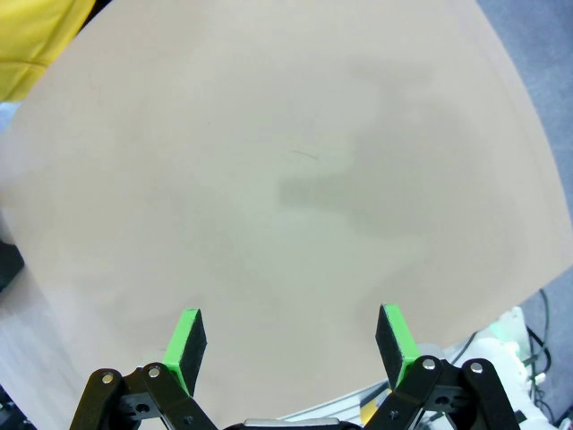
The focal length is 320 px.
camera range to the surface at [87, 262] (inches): 15.2
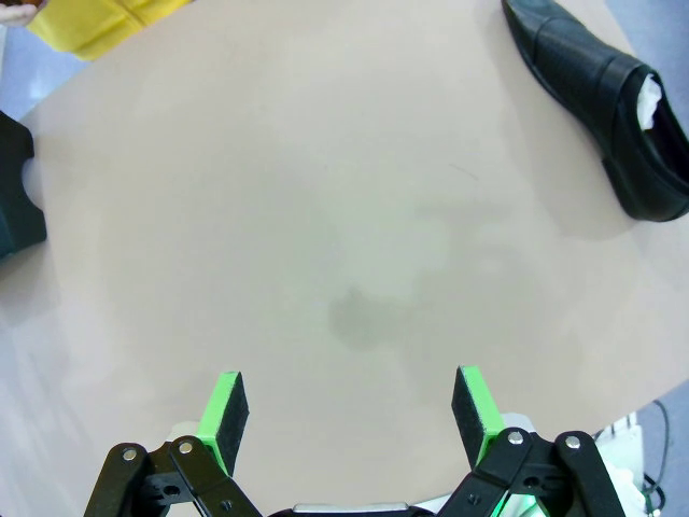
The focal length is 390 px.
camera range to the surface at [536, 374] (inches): 12.9
